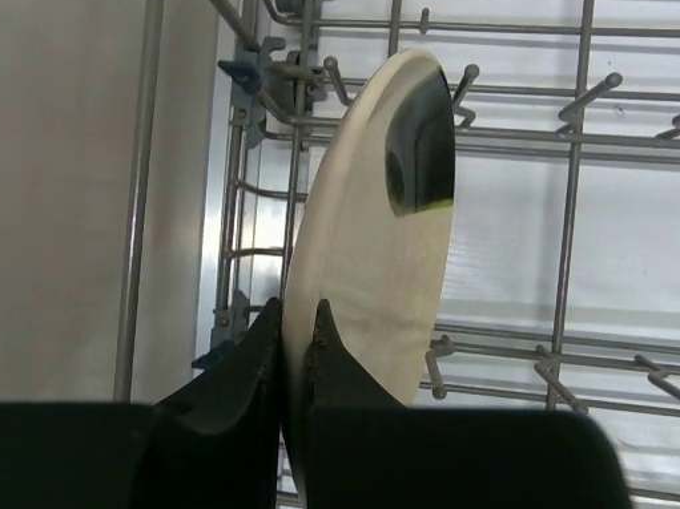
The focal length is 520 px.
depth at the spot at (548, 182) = 267 mm.
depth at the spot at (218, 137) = 282 mm.
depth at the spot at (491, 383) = 269 mm.
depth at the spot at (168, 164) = 278 mm.
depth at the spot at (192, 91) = 278 mm.
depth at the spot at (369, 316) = 197 mm.
